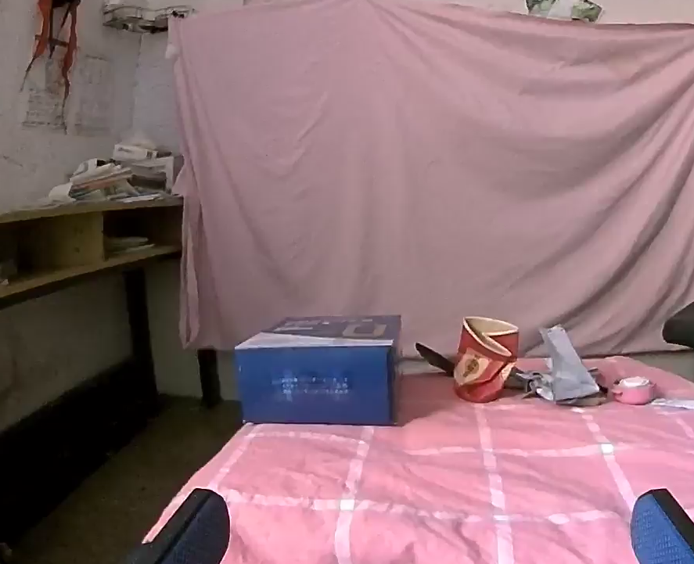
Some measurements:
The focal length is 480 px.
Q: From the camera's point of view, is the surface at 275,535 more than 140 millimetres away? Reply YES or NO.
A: YES
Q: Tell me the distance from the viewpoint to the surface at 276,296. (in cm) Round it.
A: It's 148 centimetres away.
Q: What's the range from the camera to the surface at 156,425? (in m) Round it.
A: It's roughly 1.59 metres from the lens.
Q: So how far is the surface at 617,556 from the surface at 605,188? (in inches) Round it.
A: About 50 inches.
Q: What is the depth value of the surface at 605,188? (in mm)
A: It's roughly 1245 millimetres from the lens.
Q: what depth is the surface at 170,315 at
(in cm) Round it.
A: Roughly 166 centimetres.
